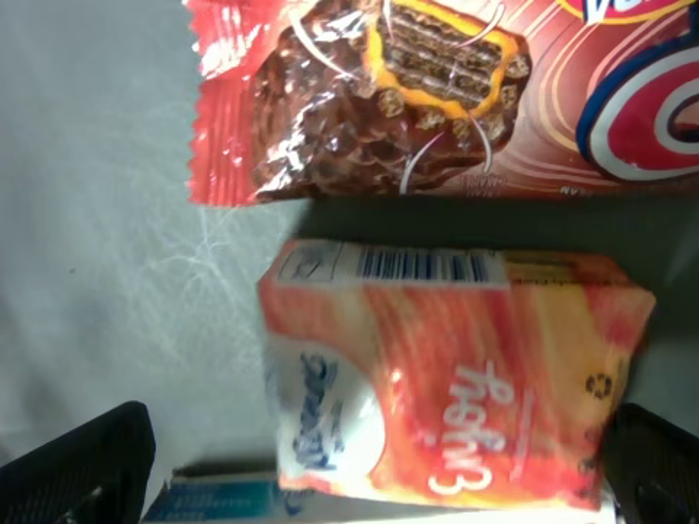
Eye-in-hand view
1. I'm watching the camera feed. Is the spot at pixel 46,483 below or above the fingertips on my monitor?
below
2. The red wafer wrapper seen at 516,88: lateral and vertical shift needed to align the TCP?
right: 0.03 m; up: 0.06 m
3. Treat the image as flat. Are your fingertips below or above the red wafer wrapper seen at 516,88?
below
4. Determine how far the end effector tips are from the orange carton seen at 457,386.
approx. 0.02 m
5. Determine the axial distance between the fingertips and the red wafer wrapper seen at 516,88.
approx. 0.02 m
